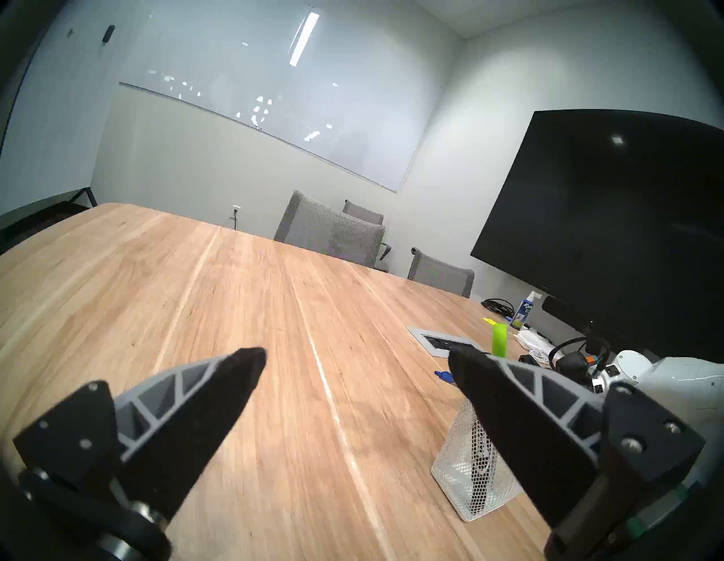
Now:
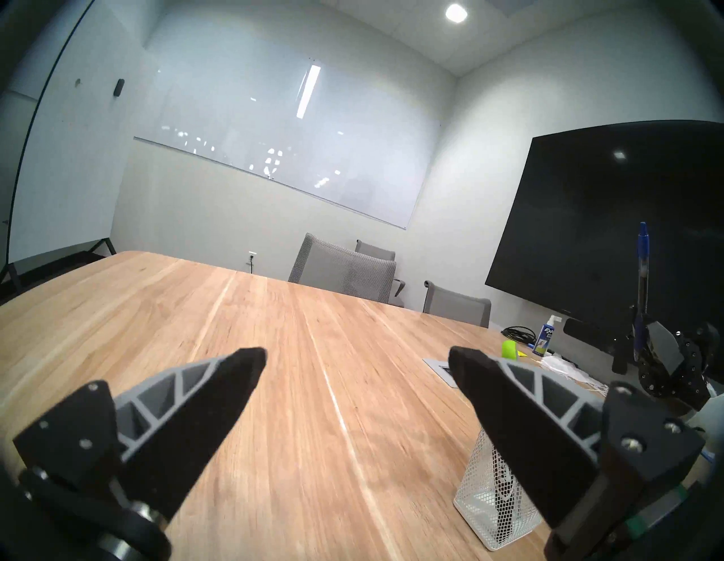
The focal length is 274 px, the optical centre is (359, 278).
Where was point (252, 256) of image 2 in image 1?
[236, 210]
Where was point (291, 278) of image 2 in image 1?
[277, 237]
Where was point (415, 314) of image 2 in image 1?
[401, 280]
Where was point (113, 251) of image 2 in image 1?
[94, 202]
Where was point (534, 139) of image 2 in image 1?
[535, 113]
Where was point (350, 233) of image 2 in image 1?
[338, 192]
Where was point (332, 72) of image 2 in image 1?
[332, 20]
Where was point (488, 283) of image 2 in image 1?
[473, 254]
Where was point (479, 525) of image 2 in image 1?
[454, 495]
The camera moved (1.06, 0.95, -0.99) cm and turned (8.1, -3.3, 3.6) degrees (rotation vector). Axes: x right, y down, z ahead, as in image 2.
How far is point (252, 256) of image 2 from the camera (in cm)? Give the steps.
Same point in image 1: (236, 210)
Lens distortion: small
Corrected for the turn = (236, 210) rotated by (-8.1, 3.3, -3.6) degrees = (254, 258)
Shift in x = 254 - 252 = 2 px, too small to triangulate
Estimated depth ≈ 252.0 cm
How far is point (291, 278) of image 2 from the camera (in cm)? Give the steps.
Same point in image 1: (277, 237)
Lens distortion: small
Corrected for the turn = (277, 237) rotated by (-8.1, 3.3, -3.6) degrees = (293, 281)
Shift in y = 281 - 278 = 3 px, too small to triangulate
Estimated depth ≈ 120.4 cm
